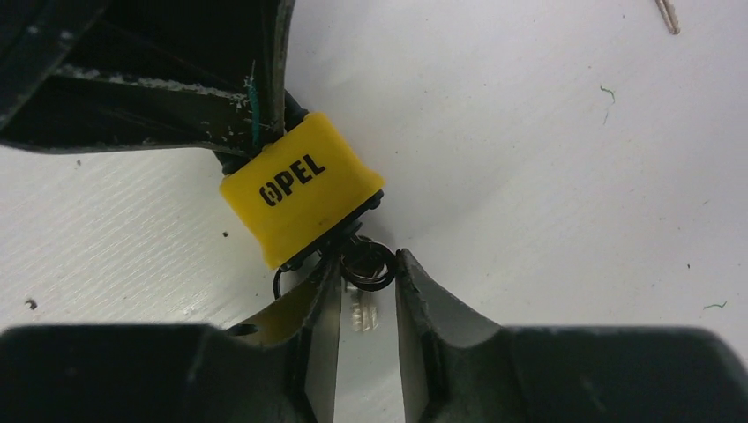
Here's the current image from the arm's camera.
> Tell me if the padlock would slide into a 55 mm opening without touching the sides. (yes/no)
Yes
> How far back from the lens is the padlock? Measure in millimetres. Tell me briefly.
Around 122 mm.
